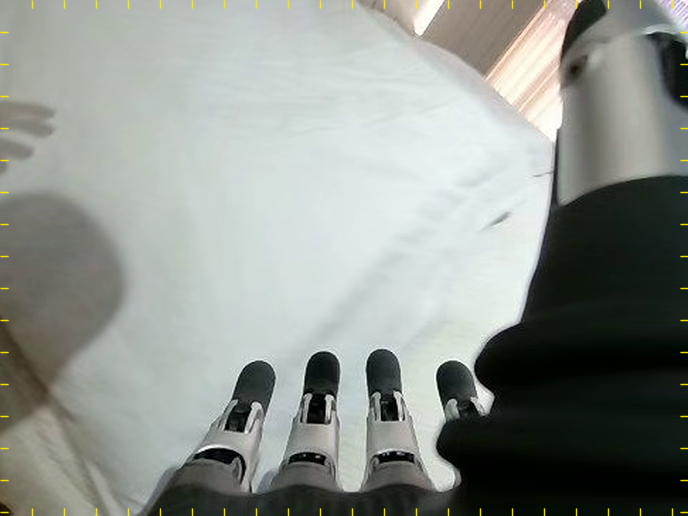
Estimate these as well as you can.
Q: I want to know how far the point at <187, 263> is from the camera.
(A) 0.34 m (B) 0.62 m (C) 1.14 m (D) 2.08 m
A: (A) 0.34 m
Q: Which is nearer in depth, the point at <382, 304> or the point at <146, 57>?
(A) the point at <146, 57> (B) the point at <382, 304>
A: (B) the point at <382, 304>
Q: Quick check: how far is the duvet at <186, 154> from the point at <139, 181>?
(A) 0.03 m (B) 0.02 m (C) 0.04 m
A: (C) 0.04 m
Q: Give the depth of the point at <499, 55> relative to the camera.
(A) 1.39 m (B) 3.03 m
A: (B) 3.03 m
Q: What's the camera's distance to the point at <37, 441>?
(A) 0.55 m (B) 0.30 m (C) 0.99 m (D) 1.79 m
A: (B) 0.30 m
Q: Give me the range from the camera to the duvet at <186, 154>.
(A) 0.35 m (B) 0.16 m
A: (A) 0.35 m
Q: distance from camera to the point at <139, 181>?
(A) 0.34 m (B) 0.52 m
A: (A) 0.34 m
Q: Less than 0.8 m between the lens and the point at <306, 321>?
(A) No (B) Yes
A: (B) Yes
